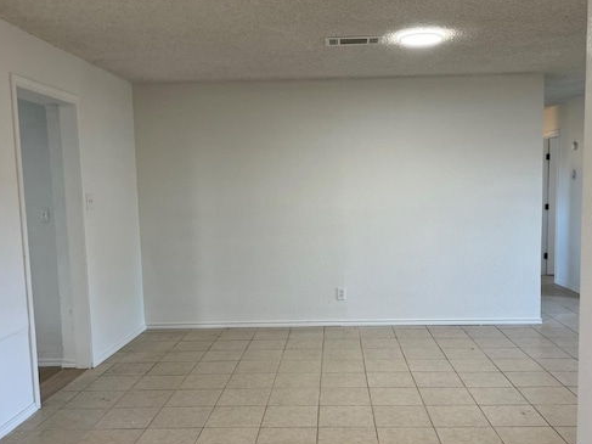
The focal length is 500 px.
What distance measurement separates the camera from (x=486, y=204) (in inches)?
183

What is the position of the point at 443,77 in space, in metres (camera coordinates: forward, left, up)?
(4.63, -1.37, 1.34)

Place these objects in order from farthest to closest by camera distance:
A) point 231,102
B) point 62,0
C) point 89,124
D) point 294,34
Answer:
point 231,102
point 89,124
point 294,34
point 62,0

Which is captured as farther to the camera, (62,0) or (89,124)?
(89,124)

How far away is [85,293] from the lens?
3.86 meters

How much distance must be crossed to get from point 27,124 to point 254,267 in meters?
2.24

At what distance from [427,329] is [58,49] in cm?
379

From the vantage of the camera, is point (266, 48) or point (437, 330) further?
point (437, 330)

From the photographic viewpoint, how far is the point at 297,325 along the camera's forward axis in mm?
4855

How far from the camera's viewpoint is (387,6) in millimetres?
2848

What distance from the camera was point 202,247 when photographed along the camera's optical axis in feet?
16.0

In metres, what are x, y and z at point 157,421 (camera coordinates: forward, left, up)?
(2.92, 0.82, -1.18)

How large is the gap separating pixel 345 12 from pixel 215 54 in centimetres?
123

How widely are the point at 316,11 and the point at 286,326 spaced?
117 inches

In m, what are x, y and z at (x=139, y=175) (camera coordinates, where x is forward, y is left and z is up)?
(4.92, 1.52, 0.44)

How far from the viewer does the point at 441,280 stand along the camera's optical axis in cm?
472

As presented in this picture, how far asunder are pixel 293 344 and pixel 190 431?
1.64 metres

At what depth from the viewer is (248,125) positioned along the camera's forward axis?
480cm

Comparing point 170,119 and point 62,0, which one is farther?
point 170,119

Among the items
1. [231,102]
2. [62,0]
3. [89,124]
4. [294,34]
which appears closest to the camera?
[62,0]

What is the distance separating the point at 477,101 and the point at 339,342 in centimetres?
257

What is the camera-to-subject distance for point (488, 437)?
2.56 meters

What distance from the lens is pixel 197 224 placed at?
489 centimetres
